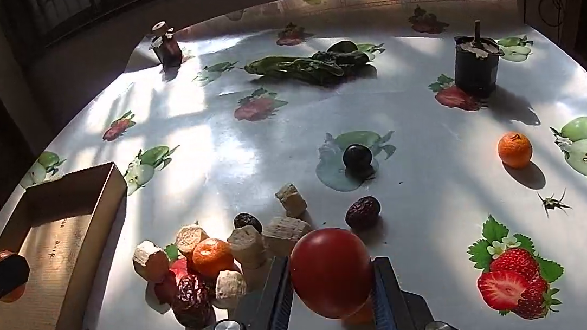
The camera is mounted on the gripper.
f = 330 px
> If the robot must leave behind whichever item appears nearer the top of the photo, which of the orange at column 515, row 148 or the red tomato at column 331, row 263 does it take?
The red tomato.
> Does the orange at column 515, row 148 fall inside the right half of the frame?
Yes.
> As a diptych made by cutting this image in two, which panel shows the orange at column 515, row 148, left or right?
Right.
